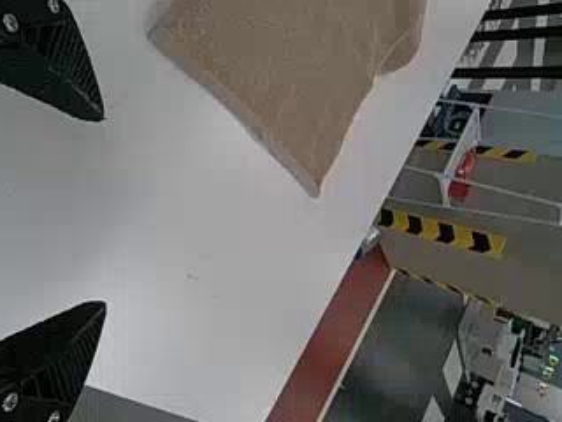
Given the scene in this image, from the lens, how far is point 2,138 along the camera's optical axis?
0.245 meters

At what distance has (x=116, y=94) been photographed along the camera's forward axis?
0.984 ft

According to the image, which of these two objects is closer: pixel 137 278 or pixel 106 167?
pixel 106 167

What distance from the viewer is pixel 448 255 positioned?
2.509 metres

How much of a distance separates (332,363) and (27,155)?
2.837 meters

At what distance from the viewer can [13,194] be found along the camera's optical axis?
0.847ft

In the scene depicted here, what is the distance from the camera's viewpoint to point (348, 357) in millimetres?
3017

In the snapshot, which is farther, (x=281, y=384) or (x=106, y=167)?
(x=281, y=384)

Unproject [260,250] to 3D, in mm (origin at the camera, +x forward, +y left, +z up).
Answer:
(494, 27, -51)

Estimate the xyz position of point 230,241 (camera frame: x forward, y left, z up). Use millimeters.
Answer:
(446, 60, -36)

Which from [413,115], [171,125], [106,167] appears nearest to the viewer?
[106,167]

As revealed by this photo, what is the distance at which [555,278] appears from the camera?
6.941 ft

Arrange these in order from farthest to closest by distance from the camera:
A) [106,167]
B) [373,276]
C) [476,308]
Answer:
[476,308] → [373,276] → [106,167]

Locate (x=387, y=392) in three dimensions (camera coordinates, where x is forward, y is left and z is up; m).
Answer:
(4.099, -1.111, -1.919)

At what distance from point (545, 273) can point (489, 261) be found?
27.0cm

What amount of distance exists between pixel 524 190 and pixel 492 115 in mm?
601

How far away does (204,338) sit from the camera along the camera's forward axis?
44.8 centimetres

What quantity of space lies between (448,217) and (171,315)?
2298 millimetres

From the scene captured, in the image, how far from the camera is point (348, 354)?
3004 millimetres

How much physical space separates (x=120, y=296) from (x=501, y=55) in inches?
201.84

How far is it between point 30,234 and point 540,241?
241.6 cm

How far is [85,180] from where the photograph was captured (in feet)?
0.972

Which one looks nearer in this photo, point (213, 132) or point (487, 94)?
point (213, 132)
